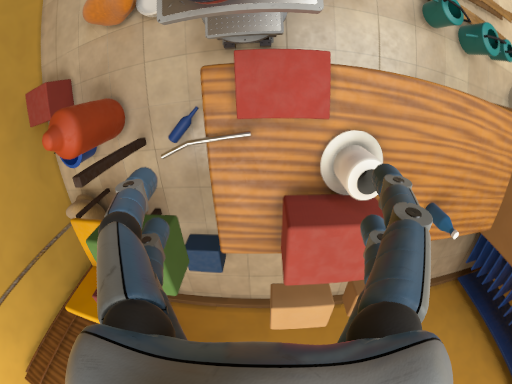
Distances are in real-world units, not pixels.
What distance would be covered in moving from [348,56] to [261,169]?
3.553 feet

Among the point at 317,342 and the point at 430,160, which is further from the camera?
the point at 317,342

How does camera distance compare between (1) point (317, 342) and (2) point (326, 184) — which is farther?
(1) point (317, 342)

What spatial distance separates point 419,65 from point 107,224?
1874 mm

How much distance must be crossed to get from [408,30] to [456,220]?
4.272ft

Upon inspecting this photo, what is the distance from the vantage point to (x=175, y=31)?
3.706ft

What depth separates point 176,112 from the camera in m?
1.39

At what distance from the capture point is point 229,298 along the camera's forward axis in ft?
7.31

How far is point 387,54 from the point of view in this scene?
1129mm

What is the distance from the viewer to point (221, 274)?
2069 millimetres

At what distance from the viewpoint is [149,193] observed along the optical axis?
0.12 metres

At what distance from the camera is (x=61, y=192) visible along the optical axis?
5.380 ft

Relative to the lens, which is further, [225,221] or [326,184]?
[225,221]

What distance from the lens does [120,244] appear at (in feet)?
0.20

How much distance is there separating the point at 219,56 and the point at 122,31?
78.7 centimetres

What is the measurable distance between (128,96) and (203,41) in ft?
2.18

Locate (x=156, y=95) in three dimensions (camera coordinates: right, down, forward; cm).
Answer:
(-68.4, -66.4, 133.3)

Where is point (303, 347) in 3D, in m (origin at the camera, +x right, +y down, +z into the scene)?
(0.009, 0.029, 0.034)

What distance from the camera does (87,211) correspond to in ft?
4.54

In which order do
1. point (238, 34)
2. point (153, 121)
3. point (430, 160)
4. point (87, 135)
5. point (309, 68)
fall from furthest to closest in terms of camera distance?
point (153, 121) > point (87, 135) > point (238, 34) > point (430, 160) > point (309, 68)

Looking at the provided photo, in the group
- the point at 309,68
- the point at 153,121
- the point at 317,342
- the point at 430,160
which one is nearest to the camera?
the point at 309,68

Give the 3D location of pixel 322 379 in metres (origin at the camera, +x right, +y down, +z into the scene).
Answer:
(0.010, 0.027, 0.023)

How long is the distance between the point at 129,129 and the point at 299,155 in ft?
4.47
